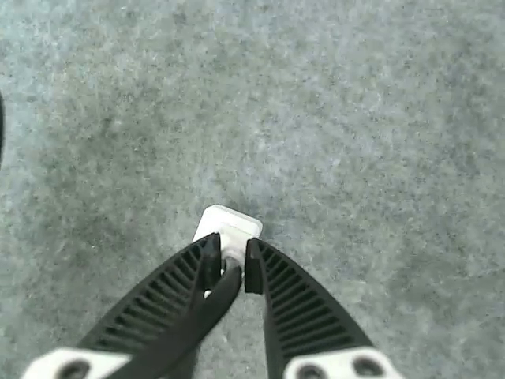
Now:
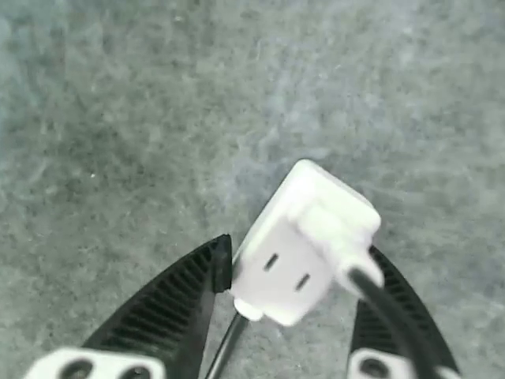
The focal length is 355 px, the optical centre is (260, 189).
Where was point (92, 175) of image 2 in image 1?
[93, 246]
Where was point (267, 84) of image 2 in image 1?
[189, 173]
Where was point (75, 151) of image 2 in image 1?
[82, 232]
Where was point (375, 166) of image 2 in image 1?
[260, 207]
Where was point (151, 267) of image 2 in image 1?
hidden
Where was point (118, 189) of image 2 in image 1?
[109, 252]
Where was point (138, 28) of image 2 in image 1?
[116, 158]
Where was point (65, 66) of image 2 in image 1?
[76, 185]
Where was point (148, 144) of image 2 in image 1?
[125, 221]
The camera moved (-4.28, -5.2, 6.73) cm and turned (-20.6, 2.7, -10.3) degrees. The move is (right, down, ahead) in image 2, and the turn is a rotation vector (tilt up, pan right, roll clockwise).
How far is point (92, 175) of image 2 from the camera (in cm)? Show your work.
In image 1: (93, 246)
Lens distortion: small
Corrected for the turn = (93, 246) rotated by (20.6, -2.7, 10.3) degrees = (72, 83)
Disparity in y = 83 − 175 = -92 px
Pixels from centre = 83 − 189 = -106 px
Depth = (focal length × move down − pixels from centre × move ahead) / disparity = (355 × (-5.2) − (-106) × 6.73) / (-92) = (-1846 − (-713.38)) / (-92) = -1132.62 / (-92) = 12.3 cm
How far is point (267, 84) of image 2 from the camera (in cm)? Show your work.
In image 1: (189, 173)
Lens distortion: small
Corrected for the turn = (189, 173) rotated by (20.6, -2.7, 10.3) degrees = (181, 21)
Disparity in x = 181 − 267 = -86 px
Pixels from centre = 181 − 260 = -79 px
Depth = (focal length × move right − pixels from centre × move ahead) / disparity = (355 × (-4.28) − (-79) × 6.73) / (-86) = (-1519.4 − (-531.67)) / (-86) = -987.73 / (-86) = 11.5 cm
